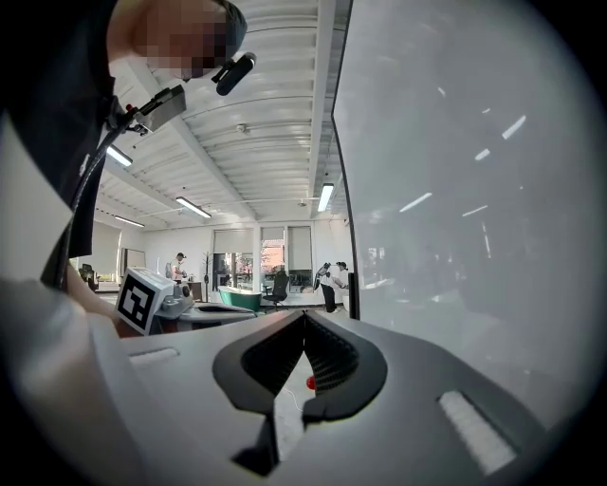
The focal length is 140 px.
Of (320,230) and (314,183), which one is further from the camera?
(320,230)

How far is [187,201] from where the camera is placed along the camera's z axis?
225.5 centimetres

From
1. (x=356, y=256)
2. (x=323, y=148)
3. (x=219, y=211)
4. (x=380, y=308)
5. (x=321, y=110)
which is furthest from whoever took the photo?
(x=219, y=211)

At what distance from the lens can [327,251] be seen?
11.874 feet

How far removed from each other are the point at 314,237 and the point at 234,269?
7.069 ft

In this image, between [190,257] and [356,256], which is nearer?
[356,256]

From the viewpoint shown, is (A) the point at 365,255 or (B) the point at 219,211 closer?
(A) the point at 365,255

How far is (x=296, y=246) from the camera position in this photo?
3.545m

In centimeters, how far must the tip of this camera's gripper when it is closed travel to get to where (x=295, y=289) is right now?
353.3

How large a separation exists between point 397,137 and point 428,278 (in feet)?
0.640

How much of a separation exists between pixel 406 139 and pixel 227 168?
2.653 metres

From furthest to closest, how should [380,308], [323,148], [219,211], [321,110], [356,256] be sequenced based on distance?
[219,211] > [323,148] > [321,110] > [356,256] > [380,308]

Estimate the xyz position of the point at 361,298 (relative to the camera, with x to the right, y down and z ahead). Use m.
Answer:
(0.131, 0.137, 0.306)

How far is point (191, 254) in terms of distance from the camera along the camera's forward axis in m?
3.267

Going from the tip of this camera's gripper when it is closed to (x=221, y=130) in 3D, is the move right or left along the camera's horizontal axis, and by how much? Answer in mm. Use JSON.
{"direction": "left", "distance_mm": 1042}

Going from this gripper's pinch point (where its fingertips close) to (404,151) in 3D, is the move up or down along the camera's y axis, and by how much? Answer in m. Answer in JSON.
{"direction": "up", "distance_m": 0.173}

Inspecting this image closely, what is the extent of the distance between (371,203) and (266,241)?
11.149 ft

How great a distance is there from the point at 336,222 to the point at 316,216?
552 mm

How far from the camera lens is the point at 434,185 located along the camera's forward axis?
119 millimetres

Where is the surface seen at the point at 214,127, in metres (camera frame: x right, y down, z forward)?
(-1.115, -1.383, 1.338)

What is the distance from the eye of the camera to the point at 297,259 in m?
3.509

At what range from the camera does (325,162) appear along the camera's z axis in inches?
82.16

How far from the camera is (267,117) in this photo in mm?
1323

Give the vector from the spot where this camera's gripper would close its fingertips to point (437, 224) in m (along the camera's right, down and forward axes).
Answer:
(0.150, -0.069, 0.016)

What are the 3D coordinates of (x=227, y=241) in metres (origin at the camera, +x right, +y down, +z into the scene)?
(-1.990, 0.055, 3.414)

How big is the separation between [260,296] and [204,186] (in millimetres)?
2764

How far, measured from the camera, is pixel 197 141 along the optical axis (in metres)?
1.469
